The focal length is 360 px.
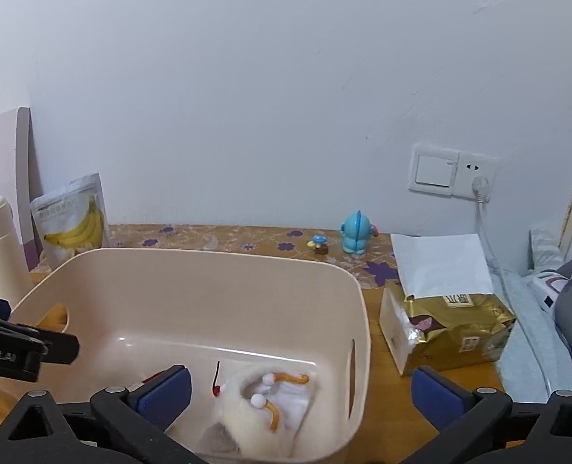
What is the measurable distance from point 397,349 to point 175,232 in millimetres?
472

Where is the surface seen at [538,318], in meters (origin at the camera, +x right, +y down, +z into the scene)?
(0.345, 0.107, 0.395)

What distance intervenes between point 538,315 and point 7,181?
3.258 ft

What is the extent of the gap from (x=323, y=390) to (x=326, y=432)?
0.050 metres

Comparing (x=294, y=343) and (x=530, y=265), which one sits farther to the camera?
(x=530, y=265)

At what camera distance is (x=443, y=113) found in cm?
58.1

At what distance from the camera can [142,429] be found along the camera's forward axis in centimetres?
6.7

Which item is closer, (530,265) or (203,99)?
(203,99)

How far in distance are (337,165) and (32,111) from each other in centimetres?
66.2

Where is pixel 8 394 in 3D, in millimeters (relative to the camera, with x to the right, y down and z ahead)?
(-190, 98, 169)

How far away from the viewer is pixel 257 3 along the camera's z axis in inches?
20.74

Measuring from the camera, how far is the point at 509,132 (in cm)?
57.6

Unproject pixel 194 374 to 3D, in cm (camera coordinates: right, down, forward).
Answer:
(-9.6, 14.3, 34.0)

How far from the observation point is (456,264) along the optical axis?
39.1 cm

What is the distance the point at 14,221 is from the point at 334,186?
67.5cm

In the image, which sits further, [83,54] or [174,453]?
[83,54]

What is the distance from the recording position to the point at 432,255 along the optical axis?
39.7 cm

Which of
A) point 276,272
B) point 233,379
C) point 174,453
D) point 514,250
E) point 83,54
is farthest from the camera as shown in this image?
point 514,250

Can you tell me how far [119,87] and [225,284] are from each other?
1.608ft

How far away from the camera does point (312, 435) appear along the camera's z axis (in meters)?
0.272

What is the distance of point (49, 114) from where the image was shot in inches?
24.31

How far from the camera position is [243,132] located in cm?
62.6

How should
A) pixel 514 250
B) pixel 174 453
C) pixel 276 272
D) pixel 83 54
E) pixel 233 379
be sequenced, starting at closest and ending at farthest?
pixel 174 453 → pixel 233 379 → pixel 276 272 → pixel 83 54 → pixel 514 250
